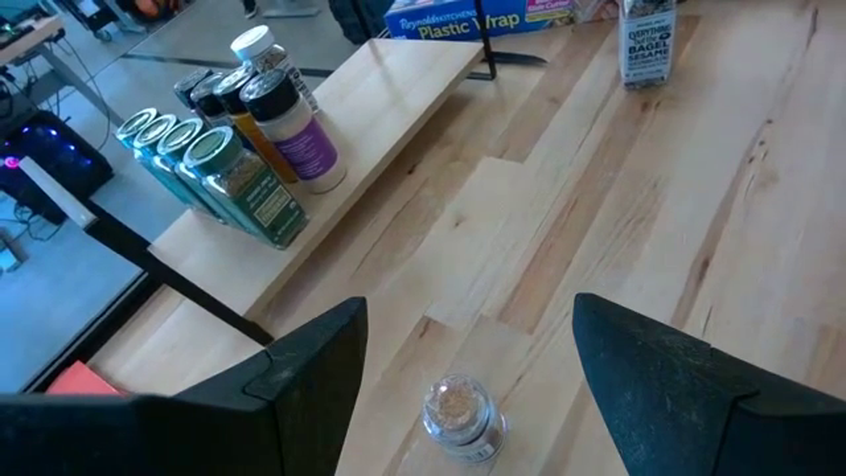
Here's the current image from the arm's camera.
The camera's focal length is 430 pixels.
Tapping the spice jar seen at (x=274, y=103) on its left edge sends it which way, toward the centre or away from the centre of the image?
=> Toward the centre
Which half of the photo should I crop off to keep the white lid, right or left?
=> Right
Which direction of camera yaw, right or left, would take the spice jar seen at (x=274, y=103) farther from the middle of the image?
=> Right
